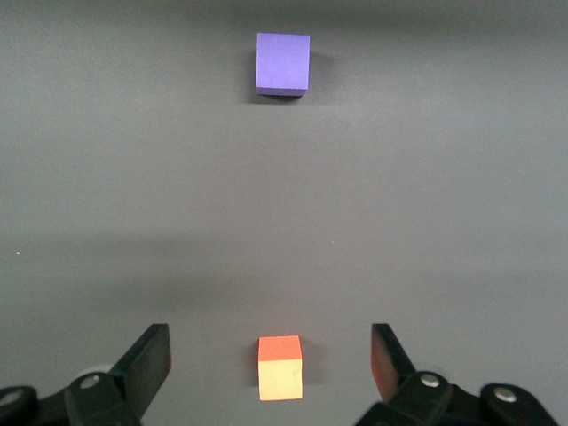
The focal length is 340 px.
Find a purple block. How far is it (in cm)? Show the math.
Location: (282, 53)
Edges: (256, 63), (308, 65)
Apparent size = √((308 - 256)² + (65 - 63)²) = 52 px
Real size ≈ 6.0 cm
Distance = focal length × real size / apparent size = 340 × 6.0 / 52 = 39.2 cm
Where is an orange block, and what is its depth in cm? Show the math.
Location: (279, 351)
Edges: (258, 369), (300, 367)
Apparent size = √((300 - 258)² + (369 - 367)²) = 42 px
Real size ≈ 5.9 cm
Distance = focal length × real size / apparent size = 340 × 5.9 / 42 = 47.8 cm
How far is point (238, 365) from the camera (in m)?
0.533
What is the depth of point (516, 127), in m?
0.484
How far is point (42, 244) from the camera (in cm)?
48.2
